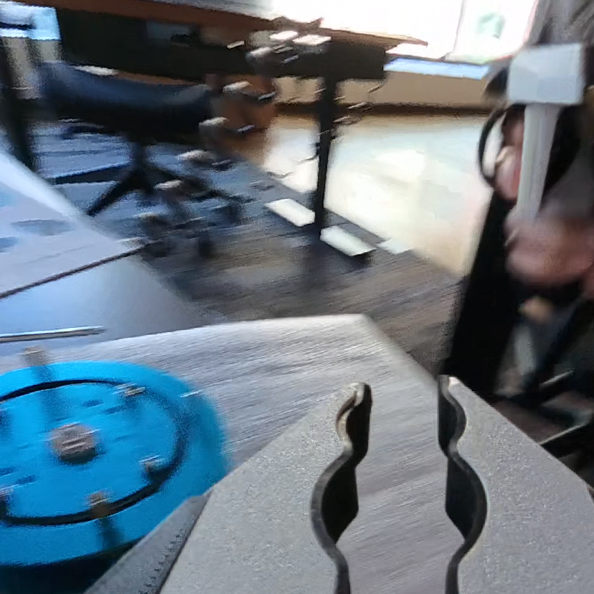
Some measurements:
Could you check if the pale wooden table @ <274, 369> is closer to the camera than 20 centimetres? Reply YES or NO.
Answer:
NO.
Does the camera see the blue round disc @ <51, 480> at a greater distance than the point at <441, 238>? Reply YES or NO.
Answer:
NO.
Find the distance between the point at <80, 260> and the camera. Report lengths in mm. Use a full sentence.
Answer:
The z-distance from the camera to the point at <80, 260> is 456 millimetres.
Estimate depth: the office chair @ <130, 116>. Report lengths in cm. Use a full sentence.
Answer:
From the viewpoint of this photo, the office chair @ <130, 116> is 200.7 centimetres away.
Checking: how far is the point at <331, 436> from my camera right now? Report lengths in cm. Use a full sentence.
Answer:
The camera sees the point at <331, 436> at a depth of 10.7 centimetres.
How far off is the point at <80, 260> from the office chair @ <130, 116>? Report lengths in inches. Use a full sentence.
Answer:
Measured point to point, the office chair @ <130, 116> and the point at <80, 260> are 65.1 inches apart.
